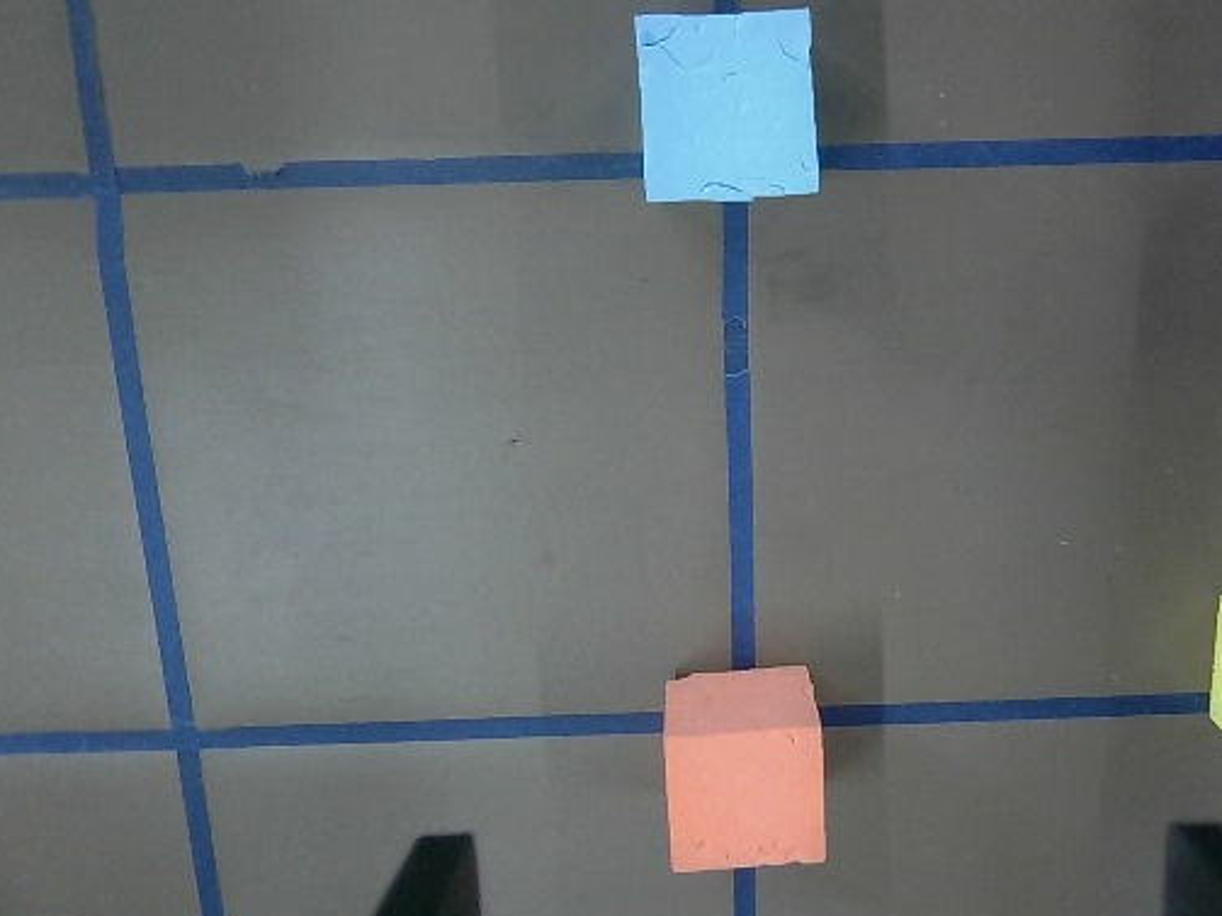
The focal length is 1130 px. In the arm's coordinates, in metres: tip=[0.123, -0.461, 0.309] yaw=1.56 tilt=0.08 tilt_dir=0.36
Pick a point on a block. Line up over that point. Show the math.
Block: pixel (730, 129)
Going straight down, the gripper lands at: (744, 460)
Error right in the image ≈ -0.004 m
Error up in the image ≈ 0.125 m
Image right, in the arm's axes = (cos(yaw), sin(yaw)) = (cos(1.56), sin(1.56)) = (0.011, 1.000)
Image up, in the arm's axes = (-sin(yaw), cos(yaw)) = (-1.000, 0.011)
Move = error right × image right + error up × image up = -0.004 × (0.011, 1.000) + 0.125 × (-1.000, 0.011) = (-0.125, -0.003) m
Target = tip + move = (0.123, -0.461) + (-0.125, -0.003) = (-0.002, -0.464) m
Distance to move = √((-0.125)² + (-0.003)²) = 0.125 m
Lined up to begin with (within 0.02 m)? 0.125 ≥ 0.02, so no
